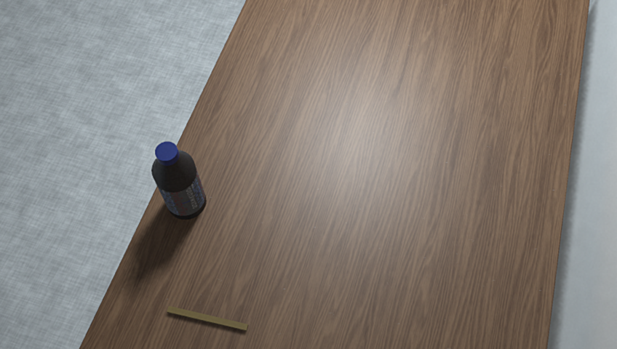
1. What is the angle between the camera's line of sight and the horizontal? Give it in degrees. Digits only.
62
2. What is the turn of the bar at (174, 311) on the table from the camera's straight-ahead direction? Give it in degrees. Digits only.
77
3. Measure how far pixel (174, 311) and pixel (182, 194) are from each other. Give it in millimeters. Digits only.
165
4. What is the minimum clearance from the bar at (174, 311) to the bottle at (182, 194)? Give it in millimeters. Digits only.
136
